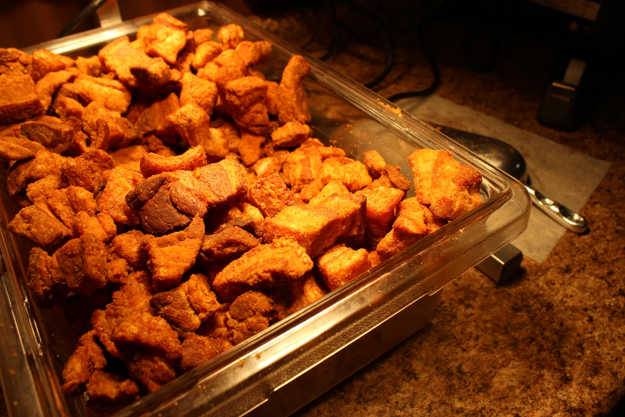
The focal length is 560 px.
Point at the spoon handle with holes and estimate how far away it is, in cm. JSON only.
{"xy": [558, 212], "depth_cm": 60.5}
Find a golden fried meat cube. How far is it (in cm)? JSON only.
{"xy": [262, 269], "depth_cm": 39.5}
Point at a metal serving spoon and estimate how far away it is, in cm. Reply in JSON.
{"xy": [517, 171], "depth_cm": 61.5}
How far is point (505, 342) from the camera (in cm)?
50.7
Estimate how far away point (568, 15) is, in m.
0.684
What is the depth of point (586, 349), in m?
0.501
